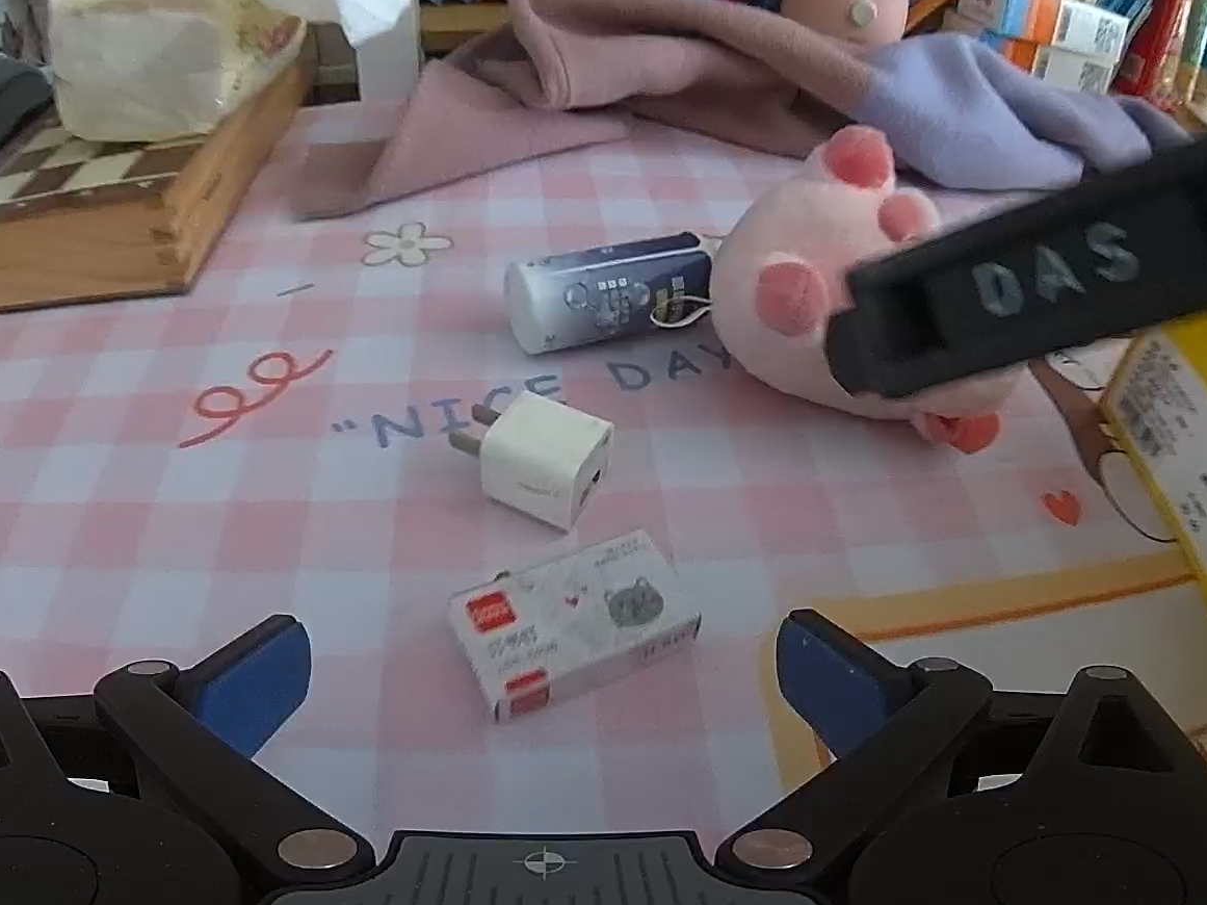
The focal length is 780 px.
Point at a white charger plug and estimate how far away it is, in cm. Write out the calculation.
Pixel: (547, 471)
Opposite edges: (501, 504), (550, 398)
Apparent size = sqrt((550 - 501)^2 + (504 - 398)^2) = 117 px
Actual size ≈ 3.3 cm
Depth = focal length * actual size / apparent size = 780 * 3.3 / 117 = 22.0 cm
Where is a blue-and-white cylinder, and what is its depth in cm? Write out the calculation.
Pixel: (609, 305)
Opposite edges: (603, 247), (618, 338)
Apparent size = sqrt((618 - 603)^2 + (338 - 247)^2) = 92 px
Actual size ≈ 3.2 cm
Depth = focal length * actual size / apparent size = 780 * 3.2 / 92 = 27.1 cm
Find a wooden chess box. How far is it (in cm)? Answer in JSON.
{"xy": [100, 216], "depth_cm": 27.0}
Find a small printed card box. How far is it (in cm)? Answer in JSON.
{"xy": [578, 638], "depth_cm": 17.9}
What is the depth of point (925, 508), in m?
0.227
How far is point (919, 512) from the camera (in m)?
0.226
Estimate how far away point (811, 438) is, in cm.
24.9
